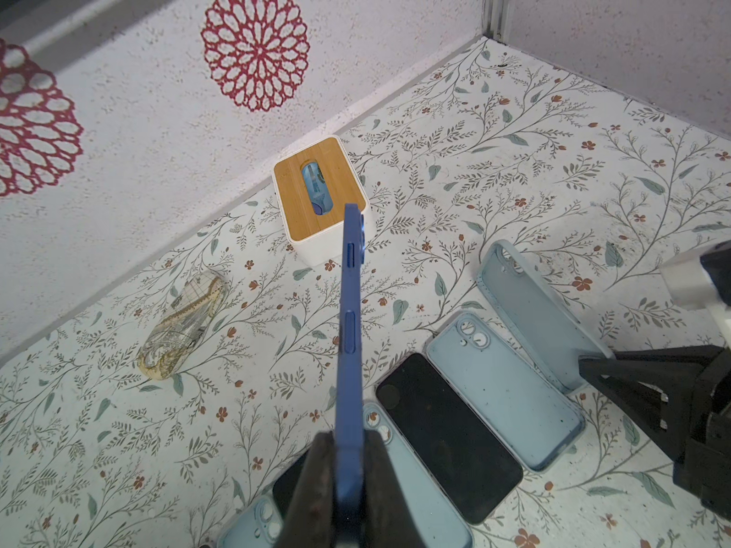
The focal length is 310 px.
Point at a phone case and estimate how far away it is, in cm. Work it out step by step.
Pixel: (530, 415)
Edges: (478, 415), (529, 364)
Span in pixels = √((529 - 478)² + (415 - 364)²) = 72 px
Actual span ≈ 7.5 cm
Depth = focal length × actual span / span in pixels = 310 × 7.5 / 72 = 32.3 cm
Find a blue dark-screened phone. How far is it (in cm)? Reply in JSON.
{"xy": [350, 407], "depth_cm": 8.2}
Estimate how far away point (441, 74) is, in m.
0.596
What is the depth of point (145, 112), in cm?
46.7
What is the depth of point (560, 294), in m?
0.353
